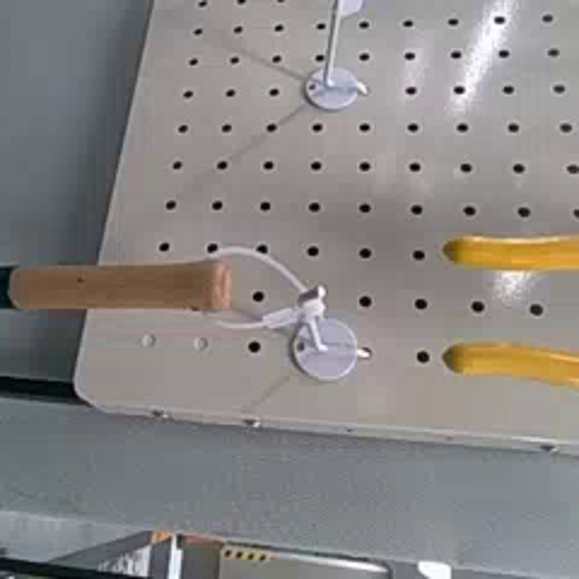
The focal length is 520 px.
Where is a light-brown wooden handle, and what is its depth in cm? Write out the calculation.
Pixel: (179, 285)
Edge pixels: (120, 266), (120, 307)
Span in pixels = 307 - 266 = 41 px
Physical span: about 1.6 cm
Distance = focal length * physical span / span in pixels = 520 * 1.6 / 41 = 20.3 cm
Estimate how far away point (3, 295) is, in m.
0.210
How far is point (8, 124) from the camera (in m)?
0.415
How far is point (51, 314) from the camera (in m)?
0.348
